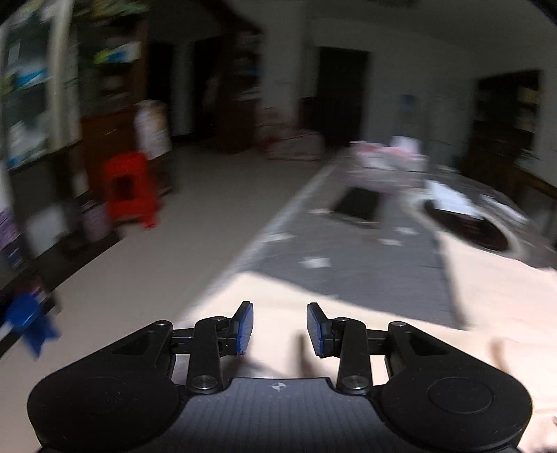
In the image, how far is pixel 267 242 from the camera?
314 mm

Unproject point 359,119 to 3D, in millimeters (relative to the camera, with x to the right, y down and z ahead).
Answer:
(1452, -2298, 4187)

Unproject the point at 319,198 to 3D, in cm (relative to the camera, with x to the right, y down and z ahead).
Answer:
(6.8, -8.2, 45.1)

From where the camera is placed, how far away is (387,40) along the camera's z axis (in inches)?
127.50

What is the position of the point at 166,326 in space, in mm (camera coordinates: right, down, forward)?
(-43, 31, 88)

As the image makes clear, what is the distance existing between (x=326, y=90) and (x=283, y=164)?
7.117 feet

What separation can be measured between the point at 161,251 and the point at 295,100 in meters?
3.421

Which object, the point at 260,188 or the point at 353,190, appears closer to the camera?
the point at 353,190

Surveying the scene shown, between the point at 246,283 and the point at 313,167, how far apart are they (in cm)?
313.0

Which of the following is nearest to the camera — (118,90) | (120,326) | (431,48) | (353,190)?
(353,190)

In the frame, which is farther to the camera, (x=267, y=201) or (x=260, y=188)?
(x=260, y=188)

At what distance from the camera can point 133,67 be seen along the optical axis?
1505 millimetres

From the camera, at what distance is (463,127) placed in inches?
137.56

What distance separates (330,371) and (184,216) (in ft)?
6.033

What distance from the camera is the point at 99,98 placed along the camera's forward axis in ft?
4.546

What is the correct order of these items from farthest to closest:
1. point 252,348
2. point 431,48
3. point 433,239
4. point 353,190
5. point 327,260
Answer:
point 431,48
point 353,190
point 433,239
point 327,260
point 252,348

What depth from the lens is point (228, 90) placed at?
3.124m

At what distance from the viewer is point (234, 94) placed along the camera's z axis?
316.3 cm

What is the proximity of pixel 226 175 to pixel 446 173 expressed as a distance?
7.426ft

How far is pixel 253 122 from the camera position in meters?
3.741

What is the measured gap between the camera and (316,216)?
38.7 cm

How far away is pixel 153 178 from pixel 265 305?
1.828 m

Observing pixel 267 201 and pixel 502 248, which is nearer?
pixel 502 248
